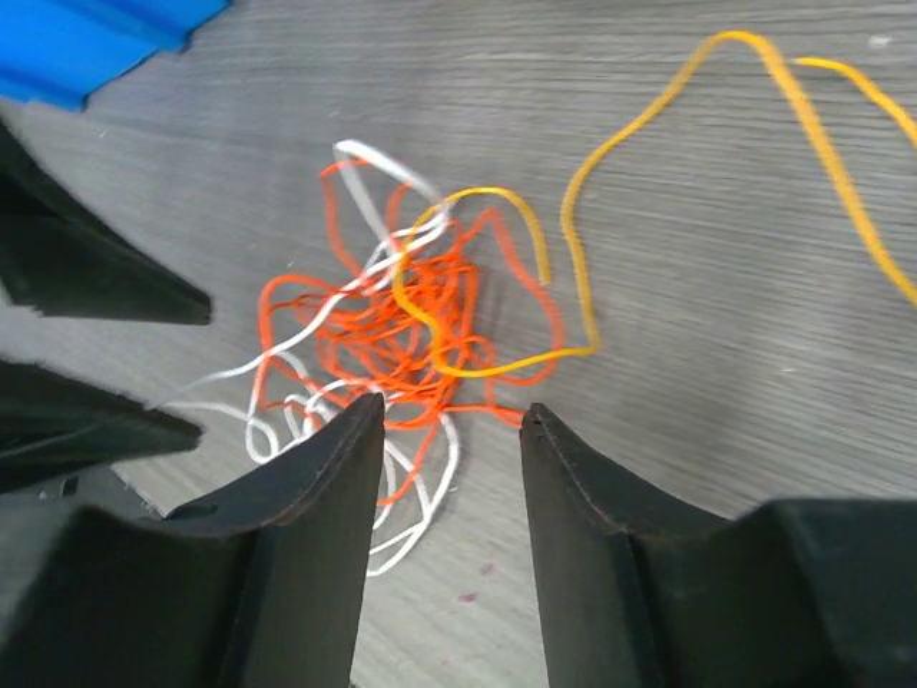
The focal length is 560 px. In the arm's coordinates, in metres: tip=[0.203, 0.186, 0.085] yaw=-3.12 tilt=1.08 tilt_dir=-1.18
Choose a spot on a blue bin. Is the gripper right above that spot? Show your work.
Blue bin: pixel (65, 49)
Where the gripper would land: (558, 408)
Offset right in the picture ≈ -0.314 m
Offset up in the picture ≈ 0.224 m
Picture right, in the arm's axes = (cos(yaw), sin(yaw)) = (cos(-3.12), sin(-3.12)) = (-1.000, -0.022)
Picture up, in the arm's axes = (-sin(yaw), cos(yaw)) = (0.022, -1.000)
Move = offset right × picture right + offset up × picture up = -0.314 × (-1.000, -0.022) + 0.224 × (0.022, -1.000) = (0.319, -0.217) m
Goal = tip + move = (0.203, 0.186) + (0.319, -0.217) = (0.522, -0.031) m
Length of the move = √(0.319² + (-0.217)²) = 0.386 m
Lined up (within 0.02 m)? 0.386 ≥ 0.02, so no
